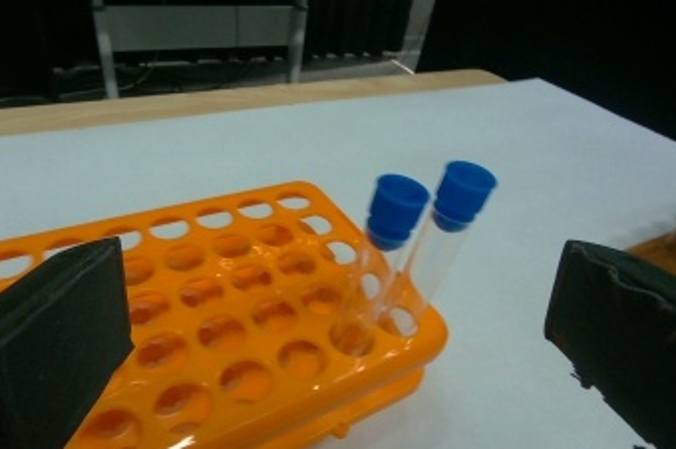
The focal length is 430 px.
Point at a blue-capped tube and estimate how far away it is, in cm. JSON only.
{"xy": [400, 197], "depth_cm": 12.4}
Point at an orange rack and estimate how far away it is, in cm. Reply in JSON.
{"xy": [233, 388], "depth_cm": 15.2}
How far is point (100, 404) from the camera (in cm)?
13.8
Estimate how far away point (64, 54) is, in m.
1.889
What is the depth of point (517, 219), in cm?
33.5
